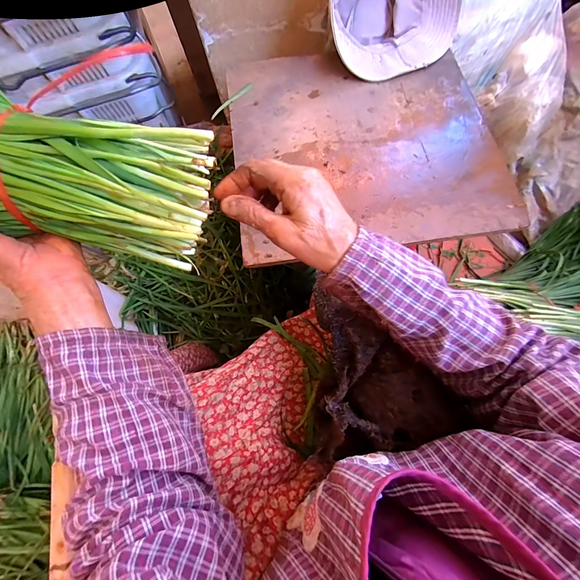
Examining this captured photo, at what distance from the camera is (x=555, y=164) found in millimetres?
769

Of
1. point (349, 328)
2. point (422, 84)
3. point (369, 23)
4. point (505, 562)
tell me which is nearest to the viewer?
point (505, 562)

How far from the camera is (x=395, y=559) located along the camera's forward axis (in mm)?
146

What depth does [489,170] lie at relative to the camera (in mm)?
457

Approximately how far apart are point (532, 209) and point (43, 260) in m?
1.059

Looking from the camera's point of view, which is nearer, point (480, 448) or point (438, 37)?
point (480, 448)

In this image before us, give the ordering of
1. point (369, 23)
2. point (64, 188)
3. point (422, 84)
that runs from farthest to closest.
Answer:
point (369, 23) > point (422, 84) > point (64, 188)

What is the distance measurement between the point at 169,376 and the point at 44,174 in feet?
0.647

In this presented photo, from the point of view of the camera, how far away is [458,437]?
0.824 ft

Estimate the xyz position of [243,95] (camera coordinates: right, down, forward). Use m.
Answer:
(-0.087, -0.367, 0.531)

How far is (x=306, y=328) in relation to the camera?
0.449m

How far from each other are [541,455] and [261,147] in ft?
1.681

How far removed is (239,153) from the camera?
48.5 centimetres

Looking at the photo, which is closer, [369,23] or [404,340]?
[404,340]

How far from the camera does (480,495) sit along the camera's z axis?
0.200 m

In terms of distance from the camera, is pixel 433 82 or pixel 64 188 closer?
pixel 64 188

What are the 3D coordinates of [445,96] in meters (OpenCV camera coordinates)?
(0.292, -0.364, 0.531)

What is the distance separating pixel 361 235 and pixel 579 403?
7.24 inches

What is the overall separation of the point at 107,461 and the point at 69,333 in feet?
0.360

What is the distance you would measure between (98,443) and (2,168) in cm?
21.8

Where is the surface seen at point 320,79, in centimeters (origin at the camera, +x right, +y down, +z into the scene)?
(5.9, -40.9, 54.7)

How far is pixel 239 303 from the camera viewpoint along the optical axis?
678 mm

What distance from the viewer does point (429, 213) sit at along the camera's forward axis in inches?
17.31
